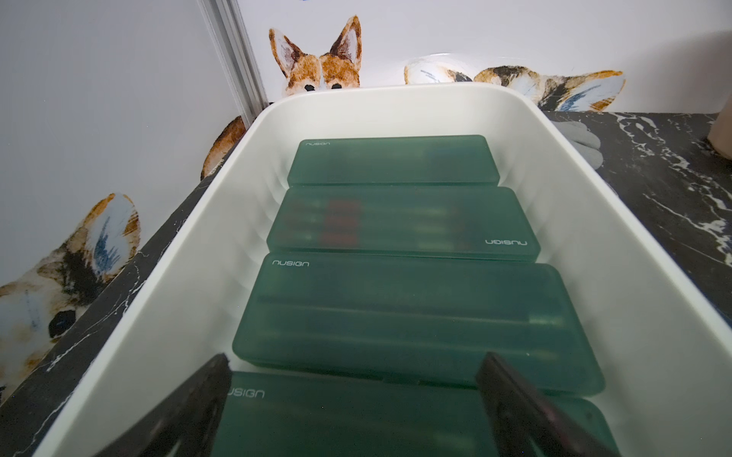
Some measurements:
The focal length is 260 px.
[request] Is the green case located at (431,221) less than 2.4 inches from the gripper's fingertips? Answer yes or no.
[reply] no
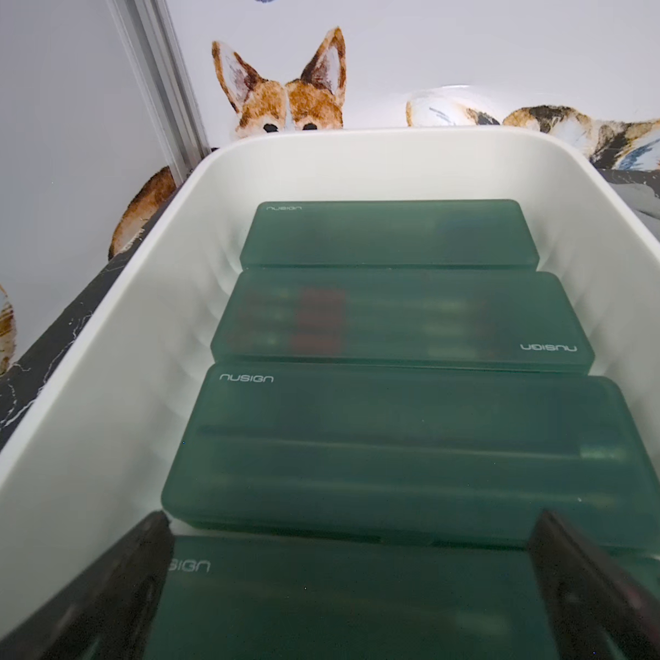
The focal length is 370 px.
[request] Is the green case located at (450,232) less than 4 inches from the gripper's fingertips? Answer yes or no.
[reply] no
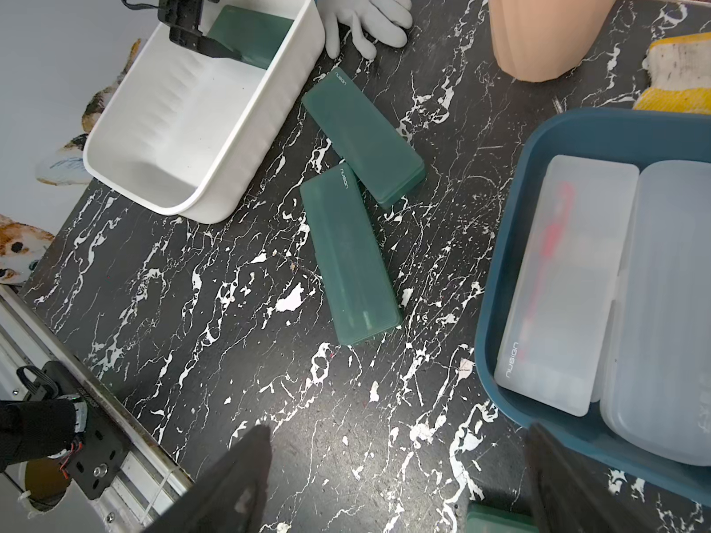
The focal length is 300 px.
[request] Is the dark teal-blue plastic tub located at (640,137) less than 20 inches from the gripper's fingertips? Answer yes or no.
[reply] yes
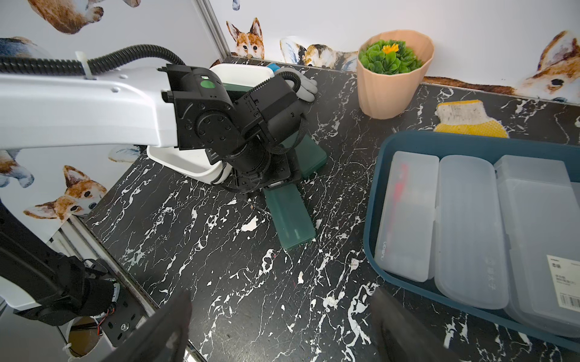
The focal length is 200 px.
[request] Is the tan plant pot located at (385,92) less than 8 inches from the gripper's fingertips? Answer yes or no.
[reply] no
